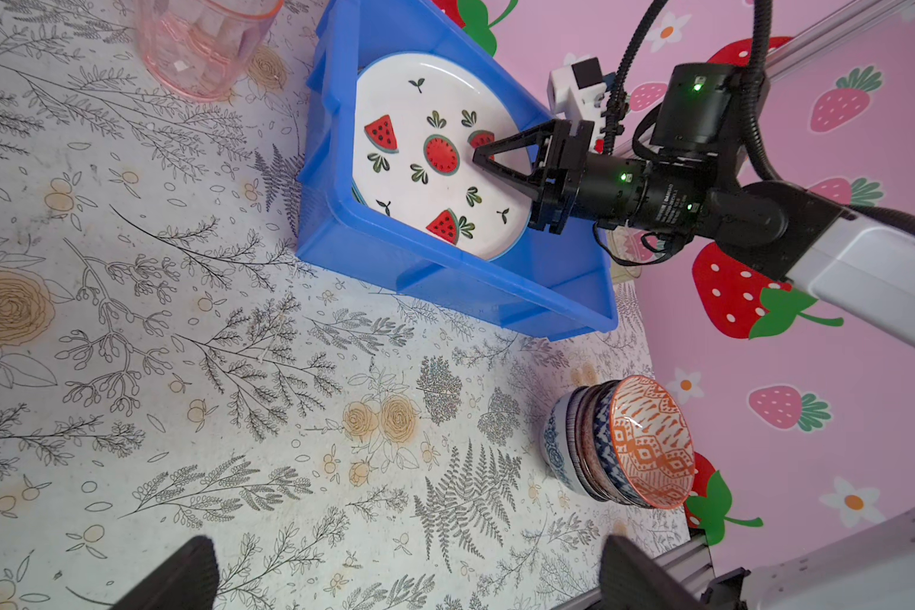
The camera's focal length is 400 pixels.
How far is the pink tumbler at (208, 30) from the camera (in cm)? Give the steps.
Actual size ≈ 8.6 cm
Edge pixels: (137, 30), (268, 30)
Apparent size = 268 - 137 = 131 px
Depth = focal length · actual size / apparent size = 400 · 8.6 / 131 = 26.3 cm
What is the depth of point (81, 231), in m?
0.239
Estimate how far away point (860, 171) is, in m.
0.613
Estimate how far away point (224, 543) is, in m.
0.247
